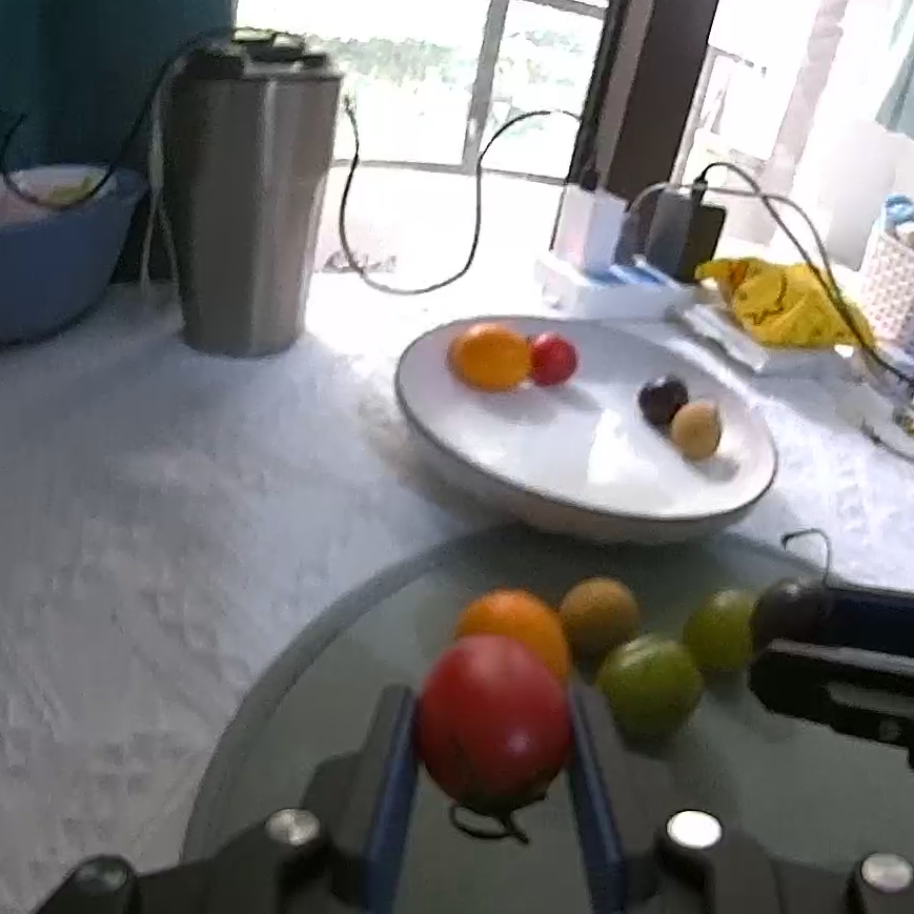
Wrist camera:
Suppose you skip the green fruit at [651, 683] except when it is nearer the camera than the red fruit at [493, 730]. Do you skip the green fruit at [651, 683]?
yes
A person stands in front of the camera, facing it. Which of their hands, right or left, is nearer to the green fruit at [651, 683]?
left
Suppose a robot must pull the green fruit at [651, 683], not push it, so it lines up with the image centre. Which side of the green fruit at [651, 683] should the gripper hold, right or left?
left
